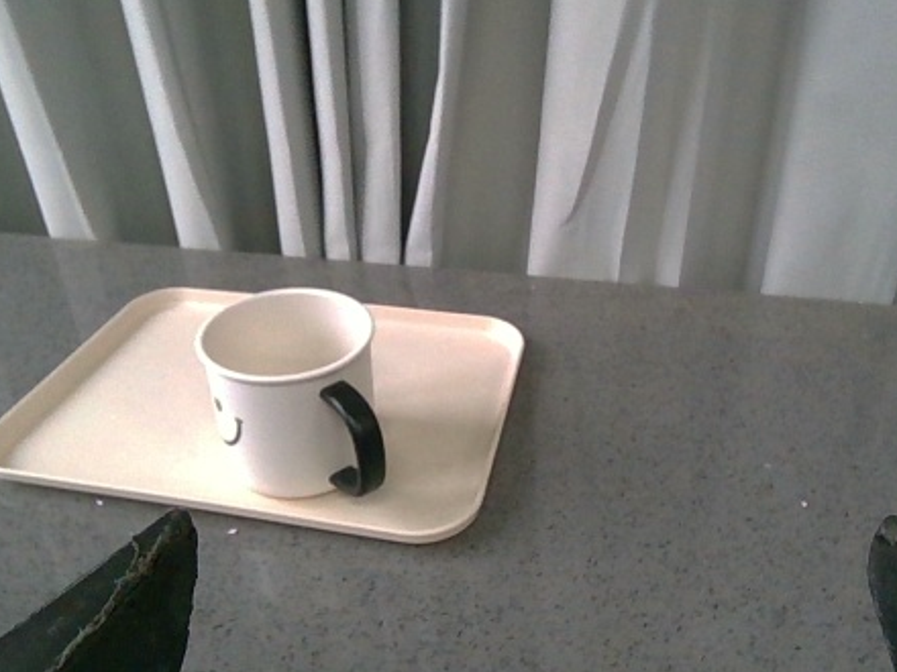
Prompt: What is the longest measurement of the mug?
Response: about 12.0 centimeters

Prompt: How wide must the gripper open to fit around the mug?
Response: about 8.2 centimeters

